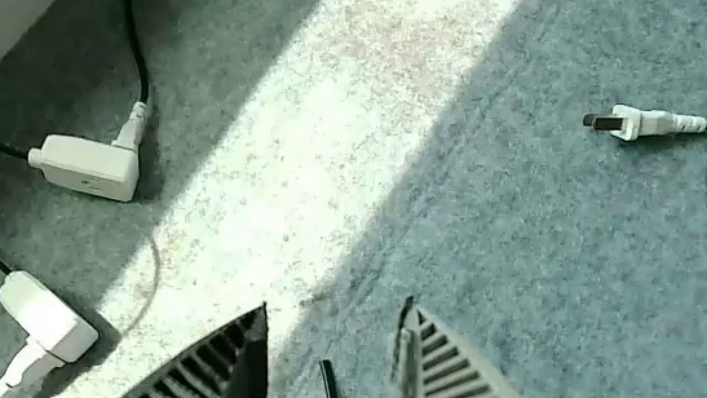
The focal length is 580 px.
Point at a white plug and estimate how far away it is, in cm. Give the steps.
Position in the image: (82, 164)
Edge pixels: (47, 137), (137, 152)
Size in pixels = √((137 − 47)² + (152 − 137)²) = 91 px
Real size ≈ 4.8 cm
Distance = focal length × real size / size in pixels = 580 × 4.8 / 91 = 30.6 cm
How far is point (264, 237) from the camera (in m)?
0.309
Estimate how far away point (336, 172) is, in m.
0.315
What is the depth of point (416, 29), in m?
0.339
